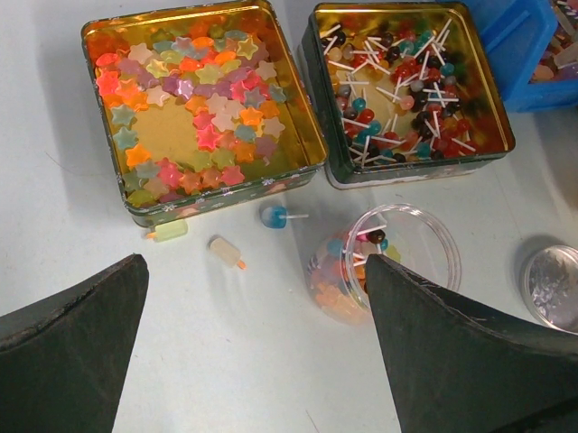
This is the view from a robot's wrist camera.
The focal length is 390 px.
How far forward along the tool axis does the blue bin at (x=517, y=23) sit relative to the gripper's fingertips, in cm?
27.6 cm.
Which way is the blue bin at (x=517, y=23), left or right of the gripper jaws?
Right.
